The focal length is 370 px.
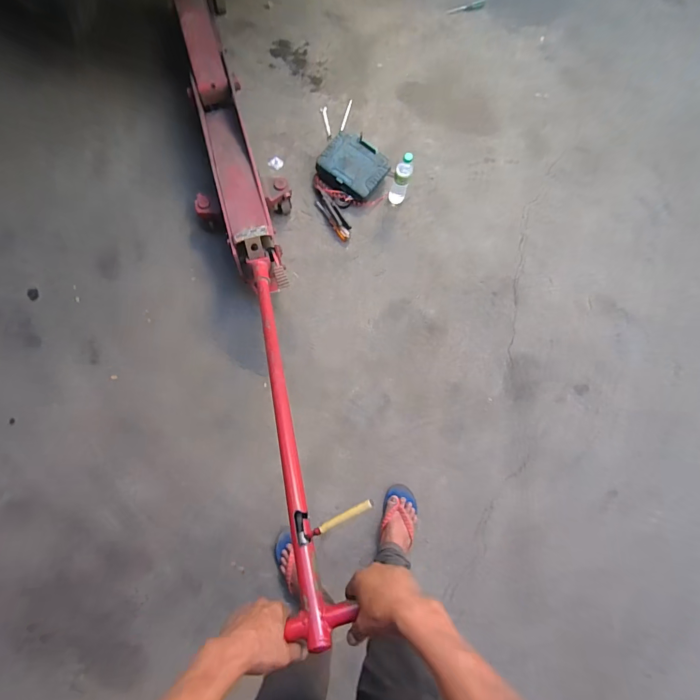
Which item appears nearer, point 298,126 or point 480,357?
point 480,357

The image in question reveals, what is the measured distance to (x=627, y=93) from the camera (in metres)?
1.60

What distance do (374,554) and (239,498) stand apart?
45.0 cm

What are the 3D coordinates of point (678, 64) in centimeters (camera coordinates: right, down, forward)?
(133.0, -116.0, 165.0)

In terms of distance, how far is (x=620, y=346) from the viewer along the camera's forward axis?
132.5cm

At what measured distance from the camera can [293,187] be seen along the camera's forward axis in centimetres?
140.7

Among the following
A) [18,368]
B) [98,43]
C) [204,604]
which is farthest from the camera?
[98,43]

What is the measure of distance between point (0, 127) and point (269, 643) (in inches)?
73.83

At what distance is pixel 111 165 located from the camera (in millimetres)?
1332

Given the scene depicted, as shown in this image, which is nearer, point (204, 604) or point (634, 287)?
point (204, 604)

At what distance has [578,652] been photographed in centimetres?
112.8

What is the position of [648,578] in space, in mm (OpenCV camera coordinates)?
(893, 690, 1164)

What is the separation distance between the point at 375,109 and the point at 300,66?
0.36m

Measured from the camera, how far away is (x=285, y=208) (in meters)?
1.35

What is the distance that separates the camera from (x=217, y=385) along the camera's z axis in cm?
120.5

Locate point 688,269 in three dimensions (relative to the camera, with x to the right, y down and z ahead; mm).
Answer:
(1164, -275, 1383)

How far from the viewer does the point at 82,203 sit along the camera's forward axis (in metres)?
1.28

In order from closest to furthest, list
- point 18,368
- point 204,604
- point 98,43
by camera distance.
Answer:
point 204,604
point 18,368
point 98,43

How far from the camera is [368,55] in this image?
1520 mm

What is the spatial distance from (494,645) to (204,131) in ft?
6.03

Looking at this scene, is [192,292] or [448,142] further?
[448,142]

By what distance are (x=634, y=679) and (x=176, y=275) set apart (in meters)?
1.88

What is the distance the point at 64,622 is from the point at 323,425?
0.94m
